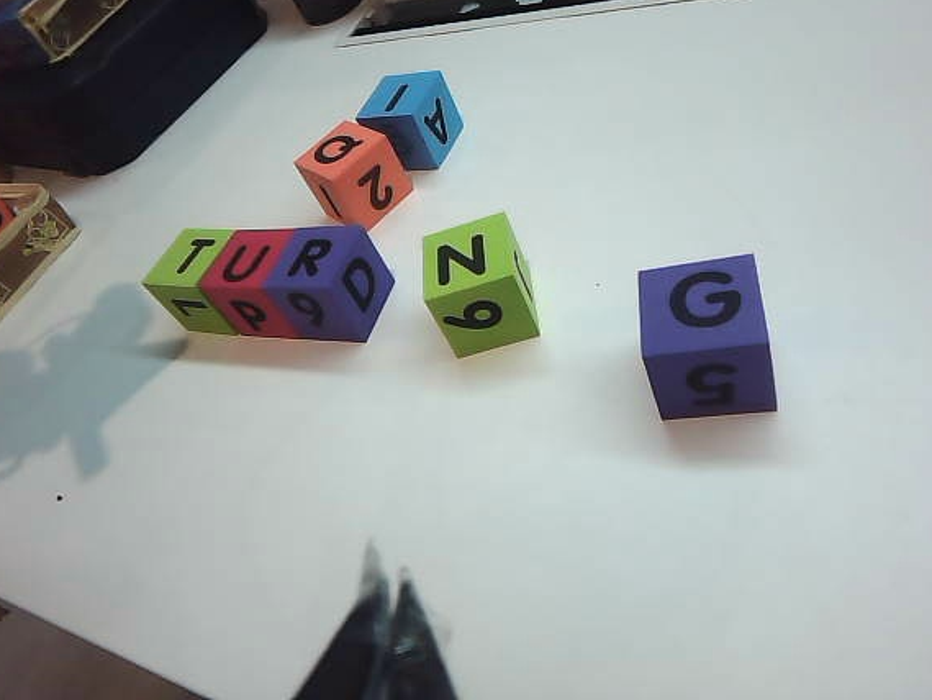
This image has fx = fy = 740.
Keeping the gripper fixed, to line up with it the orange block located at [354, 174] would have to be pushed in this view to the right.
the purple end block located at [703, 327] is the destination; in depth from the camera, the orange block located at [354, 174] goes closer
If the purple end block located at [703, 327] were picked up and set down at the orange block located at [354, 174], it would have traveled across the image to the left.
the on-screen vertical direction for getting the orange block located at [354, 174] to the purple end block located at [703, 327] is down
